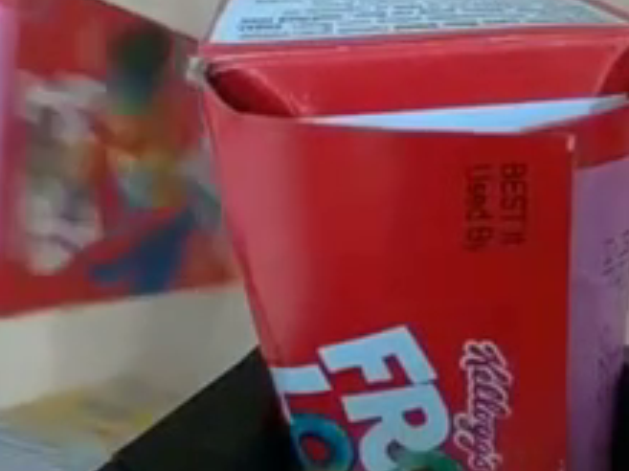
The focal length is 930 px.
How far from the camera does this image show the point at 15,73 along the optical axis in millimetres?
190

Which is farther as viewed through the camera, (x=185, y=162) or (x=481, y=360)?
(x=185, y=162)

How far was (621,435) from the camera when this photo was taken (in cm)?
8.6

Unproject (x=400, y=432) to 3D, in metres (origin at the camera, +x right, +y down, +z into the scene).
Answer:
(0.007, 0.017, 0.079)

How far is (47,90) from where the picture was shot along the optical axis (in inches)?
7.83

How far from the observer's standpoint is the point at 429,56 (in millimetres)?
69

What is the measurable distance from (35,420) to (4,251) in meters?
0.078

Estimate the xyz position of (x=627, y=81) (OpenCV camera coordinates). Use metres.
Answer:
(0.024, -0.012, 0.071)

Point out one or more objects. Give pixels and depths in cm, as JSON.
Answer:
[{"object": "red box", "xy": [455, 392], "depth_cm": 7.7}]

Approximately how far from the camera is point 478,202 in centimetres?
6.9

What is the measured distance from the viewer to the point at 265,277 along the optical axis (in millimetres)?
75

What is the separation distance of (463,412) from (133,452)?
1.09 inches

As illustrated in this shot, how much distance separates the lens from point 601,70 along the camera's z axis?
0.228 feet

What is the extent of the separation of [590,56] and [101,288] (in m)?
0.177

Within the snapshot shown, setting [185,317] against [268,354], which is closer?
[268,354]

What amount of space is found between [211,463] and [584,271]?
0.034 m

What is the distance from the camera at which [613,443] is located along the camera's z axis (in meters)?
0.088

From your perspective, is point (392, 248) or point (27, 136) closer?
point (392, 248)
